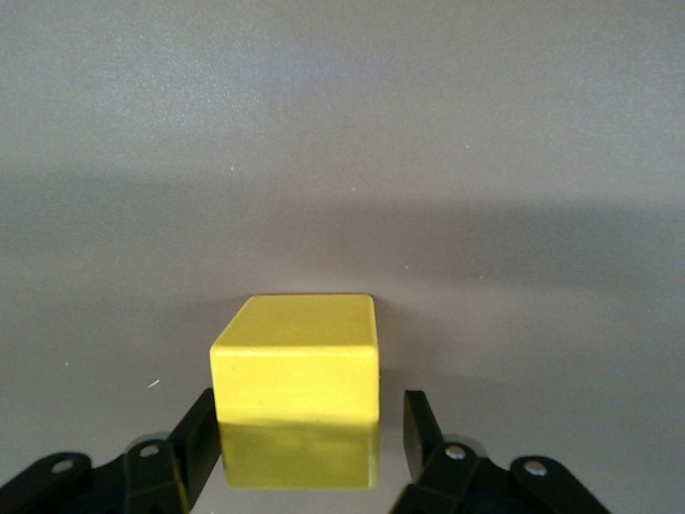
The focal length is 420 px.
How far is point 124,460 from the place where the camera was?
10.9 cm

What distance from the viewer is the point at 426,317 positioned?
16.7 centimetres

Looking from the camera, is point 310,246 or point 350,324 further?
point 310,246

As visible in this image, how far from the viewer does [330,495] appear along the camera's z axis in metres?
0.191

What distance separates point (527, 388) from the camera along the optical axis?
0.563ft

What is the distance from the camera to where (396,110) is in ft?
0.486

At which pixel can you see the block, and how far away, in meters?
[297,386], 0.121 meters

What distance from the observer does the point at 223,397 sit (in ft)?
0.403

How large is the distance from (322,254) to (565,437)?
5.15 inches

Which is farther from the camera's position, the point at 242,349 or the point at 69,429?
the point at 69,429

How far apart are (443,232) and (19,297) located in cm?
17.8

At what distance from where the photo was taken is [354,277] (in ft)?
0.539

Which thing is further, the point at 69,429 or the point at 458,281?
the point at 69,429

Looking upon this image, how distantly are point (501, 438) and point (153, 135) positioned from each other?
0.188 meters

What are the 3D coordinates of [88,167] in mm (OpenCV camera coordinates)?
(-100, -35, 159)

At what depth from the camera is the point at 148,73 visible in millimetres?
150

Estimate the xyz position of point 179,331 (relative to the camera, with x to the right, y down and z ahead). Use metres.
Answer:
(-0.070, 0.031, 0.174)

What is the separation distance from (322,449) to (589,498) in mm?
70
